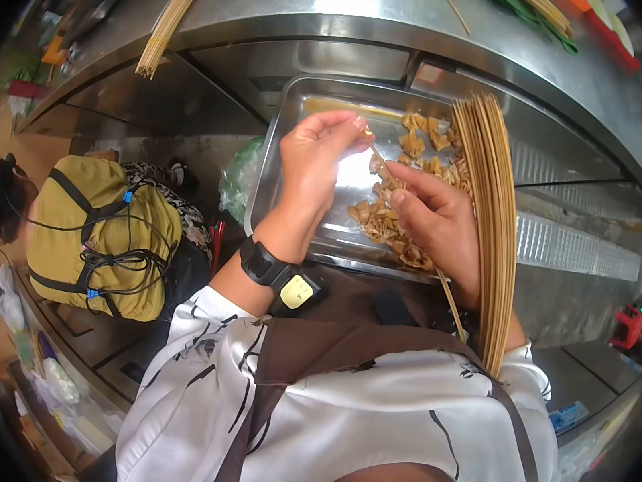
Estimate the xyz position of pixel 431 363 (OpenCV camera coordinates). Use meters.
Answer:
(0.085, 0.096, 0.162)

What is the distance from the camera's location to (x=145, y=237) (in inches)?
18.65

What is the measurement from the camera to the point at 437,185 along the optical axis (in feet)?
0.673

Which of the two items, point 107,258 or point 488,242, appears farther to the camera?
point 107,258

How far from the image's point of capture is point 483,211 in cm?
18.3

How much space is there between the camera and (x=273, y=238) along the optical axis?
0.799 feet

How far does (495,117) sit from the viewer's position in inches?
6.46

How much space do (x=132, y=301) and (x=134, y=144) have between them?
108.4cm

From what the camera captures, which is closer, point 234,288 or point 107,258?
point 234,288

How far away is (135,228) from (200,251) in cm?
20.2

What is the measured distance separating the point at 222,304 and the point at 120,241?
37.5cm

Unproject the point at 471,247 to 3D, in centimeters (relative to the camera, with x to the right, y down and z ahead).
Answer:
(13.7, 0.7, 19.6)

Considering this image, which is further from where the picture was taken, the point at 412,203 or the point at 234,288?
the point at 234,288

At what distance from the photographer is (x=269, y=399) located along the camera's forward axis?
0.147 m

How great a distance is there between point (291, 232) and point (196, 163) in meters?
1.015

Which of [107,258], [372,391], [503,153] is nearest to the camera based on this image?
[372,391]

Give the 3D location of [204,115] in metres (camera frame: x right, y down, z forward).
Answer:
(-0.559, -0.588, 0.970)

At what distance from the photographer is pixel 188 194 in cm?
95.5

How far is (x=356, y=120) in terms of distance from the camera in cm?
23.2

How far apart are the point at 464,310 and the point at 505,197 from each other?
0.132m

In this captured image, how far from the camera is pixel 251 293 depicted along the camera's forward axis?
0.259 metres

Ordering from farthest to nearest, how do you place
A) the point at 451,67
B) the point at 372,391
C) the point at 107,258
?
the point at 107,258
the point at 451,67
the point at 372,391

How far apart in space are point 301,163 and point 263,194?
0.134 m
